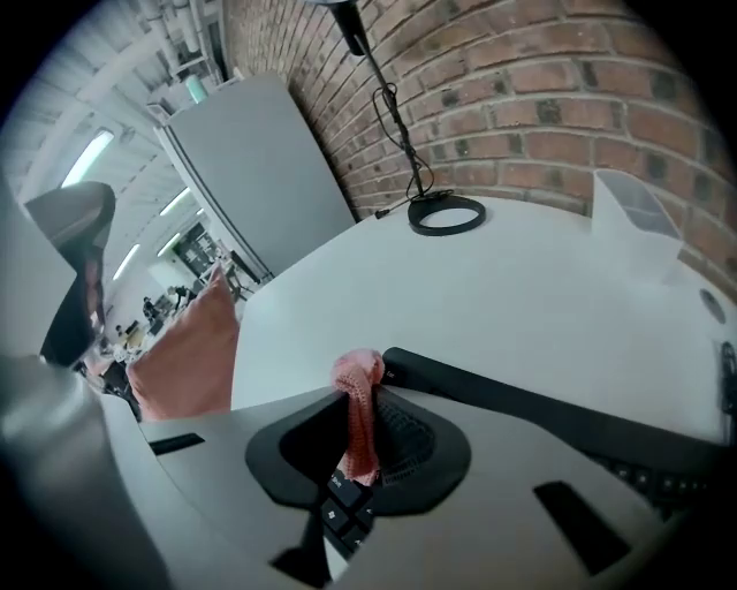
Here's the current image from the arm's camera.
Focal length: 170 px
Operator: the surface at column 351, row 385 further than 8 in from cam
Reply YES or NO.
Robot: NO
Operator: What depth does the camera see the surface at column 250, row 156 at? A rough figure will do.
Robot: It's roughly 19 in from the lens.
Operator: checking depth order, the surface at column 441, row 248 or the surface at column 389, row 416 nearer the camera?
Robot: I'd say the surface at column 389, row 416.
Operator: From where this photo was taken, how far away is the surface at column 316, row 182? A rough figure will do.
Robot: It's 26 in away.
Operator: How much is the distance from the surface at column 351, row 385 to the surface at column 294, row 151? A rough figure will do.
Robot: My estimate is 33 in.
